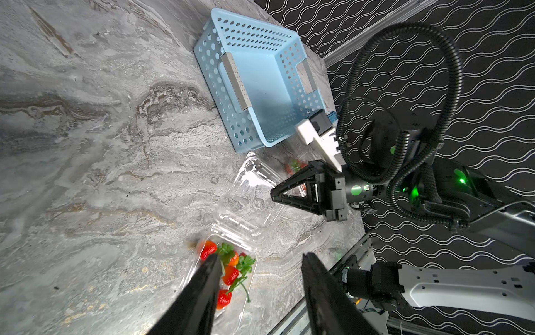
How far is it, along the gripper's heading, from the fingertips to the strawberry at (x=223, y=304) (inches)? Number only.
3.3
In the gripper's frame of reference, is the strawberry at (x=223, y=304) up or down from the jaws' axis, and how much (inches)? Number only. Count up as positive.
-7.6
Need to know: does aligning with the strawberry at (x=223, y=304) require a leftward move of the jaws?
yep
